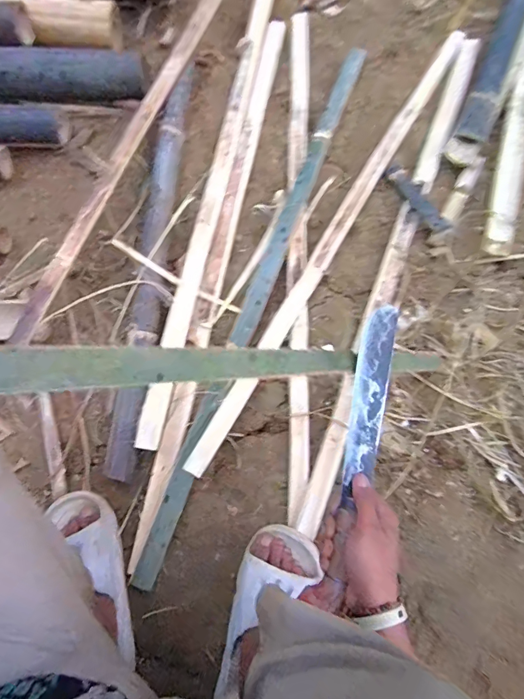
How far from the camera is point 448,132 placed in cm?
83.5

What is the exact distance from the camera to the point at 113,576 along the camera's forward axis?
1.852 ft

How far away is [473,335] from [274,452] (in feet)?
1.268

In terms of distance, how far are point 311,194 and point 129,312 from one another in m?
0.391

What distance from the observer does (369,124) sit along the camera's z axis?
0.855m

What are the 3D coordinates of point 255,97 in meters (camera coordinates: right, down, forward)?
(-0.012, -0.478, 0.842)

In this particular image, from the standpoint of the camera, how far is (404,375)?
67.5 centimetres

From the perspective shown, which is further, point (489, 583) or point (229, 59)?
point (229, 59)

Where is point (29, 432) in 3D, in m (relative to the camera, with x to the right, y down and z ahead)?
(-0.375, 0.135, 0.666)

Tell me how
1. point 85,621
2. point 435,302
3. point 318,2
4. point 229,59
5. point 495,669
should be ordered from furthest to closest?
1. point 318,2
2. point 229,59
3. point 435,302
4. point 495,669
5. point 85,621

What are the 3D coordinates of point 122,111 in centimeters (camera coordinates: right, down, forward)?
(-26.4, -44.4, 82.7)

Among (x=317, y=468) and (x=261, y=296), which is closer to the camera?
(x=317, y=468)

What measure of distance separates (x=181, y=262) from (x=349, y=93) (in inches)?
19.06

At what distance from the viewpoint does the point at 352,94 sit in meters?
0.871

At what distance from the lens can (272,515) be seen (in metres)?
0.610

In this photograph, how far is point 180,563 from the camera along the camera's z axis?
595mm

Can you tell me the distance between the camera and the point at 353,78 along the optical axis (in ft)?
2.830

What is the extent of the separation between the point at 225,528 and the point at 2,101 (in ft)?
2.805

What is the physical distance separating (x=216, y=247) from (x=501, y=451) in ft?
1.858

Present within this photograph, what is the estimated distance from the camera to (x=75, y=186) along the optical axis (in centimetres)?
81.1

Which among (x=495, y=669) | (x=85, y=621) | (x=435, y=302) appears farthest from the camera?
(x=435, y=302)

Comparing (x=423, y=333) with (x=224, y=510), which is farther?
(x=423, y=333)

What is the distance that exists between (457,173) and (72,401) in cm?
79.9
